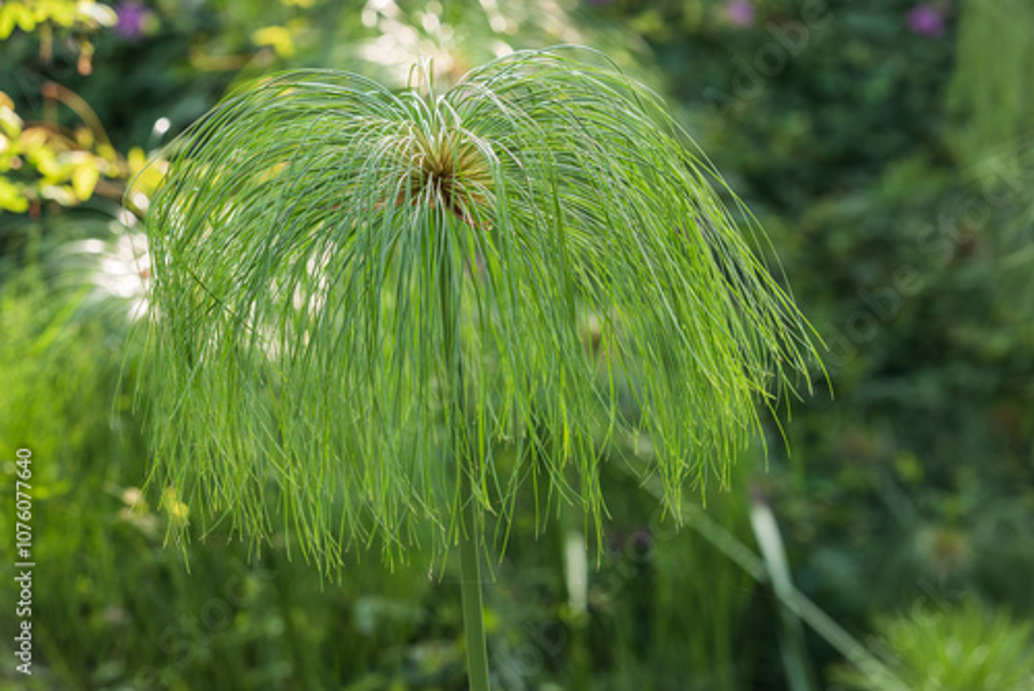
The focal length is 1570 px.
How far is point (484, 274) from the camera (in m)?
1.05
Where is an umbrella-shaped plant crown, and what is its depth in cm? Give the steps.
Pixel: (445, 305)
Opposite edges: (147, 336), (768, 274)
Size in the image = √((768 - 147)² + (336 - 274)²) = 624 px
Physical size ≈ 42.0 cm
Distance from the camera = focal length · physical size / size in the image = 1570 · 42.0 / 624 = 105.7 cm
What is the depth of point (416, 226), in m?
0.99
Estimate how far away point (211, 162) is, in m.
1.08
